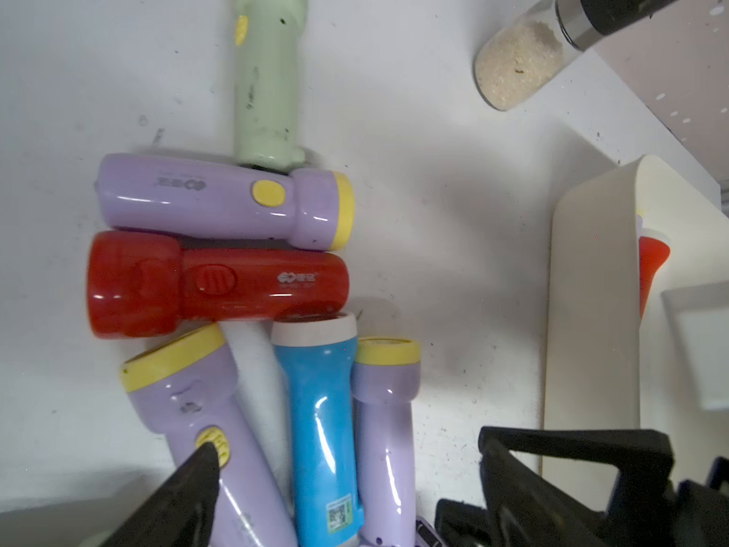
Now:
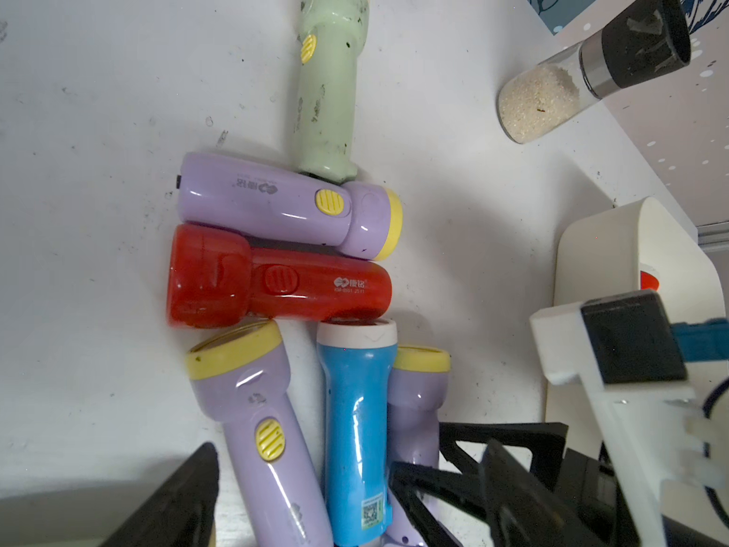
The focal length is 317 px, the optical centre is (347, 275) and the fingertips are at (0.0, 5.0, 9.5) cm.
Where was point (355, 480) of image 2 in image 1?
[318, 483]
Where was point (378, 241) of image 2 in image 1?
[329, 229]
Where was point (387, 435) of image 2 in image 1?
[354, 434]
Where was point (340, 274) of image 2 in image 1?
[285, 269]
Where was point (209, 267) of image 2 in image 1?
[128, 276]
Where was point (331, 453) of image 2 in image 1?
[295, 455]
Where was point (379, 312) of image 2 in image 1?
[337, 306]
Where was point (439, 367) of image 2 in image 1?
[407, 358]
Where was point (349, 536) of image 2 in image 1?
[316, 541]
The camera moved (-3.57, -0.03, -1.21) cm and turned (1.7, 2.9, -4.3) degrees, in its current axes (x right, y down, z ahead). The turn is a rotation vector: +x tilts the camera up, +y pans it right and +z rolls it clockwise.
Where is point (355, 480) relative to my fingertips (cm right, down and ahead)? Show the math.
Same point in image 1: (318, 483)
Lens distortion: small
Corrected for the turn = (318, 483) rotated by (-1.7, -2.9, 4.3) degrees = (285, 495)
Shift in x = 285 - 355 = -70 px
Pixels from centre = 285 - 347 = -62 px
Depth = (focal length × move right - pixels from centre × move ahead) / shift = (317 × (-3.57) - (-62) × (-1.21)) / (-70) = (-1131.69 - 75.02) / (-70) = -1206.71 / (-70) = 17.2 cm
Right of the camera ≈ 0.4 cm
Down from the camera ≈ 10.5 cm
From the fingertips = (right, down, depth) - fingertips = (0.4, 10.5, 17.2) - (0.0, 5.0, 9.5) = (0.4, 5.5, 7.7) cm
Would the fingertips close on that exact spot? no
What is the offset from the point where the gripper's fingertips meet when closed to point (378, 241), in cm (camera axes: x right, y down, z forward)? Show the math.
Same point in image 1: (329, 229)
Lens distortion: small
Corrected for the turn = (329, 229) rotated by (-1.7, -2.9, 4.3) degrees = (316, 237)
Shift in x = 316 - 378 = -62 px
Pixels from centre = 316 - 347 = -31 px
Depth = (focal length × move right - pixels from centre × move ahead) / shift = (317 × (-3.57) - (-31) × (-1.21)) / (-62) = (-1131.69 - 37.51) / (-62) = -1169.2 / (-62) = 18.9 cm
Right of the camera = (x - centre x) × depth / focal length = (378 - 347) × 18.9 / 317 = 1.8 cm
Down from the camera = (y - centre y) × depth / focal length = (241 - 275) × 18.9 / 317 = -2.0 cm
From the fingertips = (right, down, depth) - fingertips = (1.8, -2.0, 18.9) - (0.0, 5.0, 9.5) = (1.8, -7.0, 9.4) cm
Would the fingertips close on that exact spot? no
